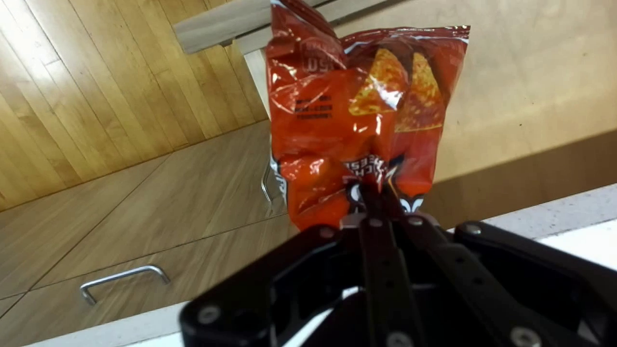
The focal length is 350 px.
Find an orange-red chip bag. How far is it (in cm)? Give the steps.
Location: (360, 87)
Opposite edges: (270, 110), (440, 136)
Span in pixels = sqrt((440 - 270)^2 + (136 - 110)^2) = 172 px
Actual span: about 7.8 cm
Depth = focal length * actual span / span in pixels = 350 * 7.8 / 172 = 15.9 cm
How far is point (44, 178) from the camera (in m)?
1.175
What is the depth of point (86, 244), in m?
0.624
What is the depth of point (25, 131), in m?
1.117
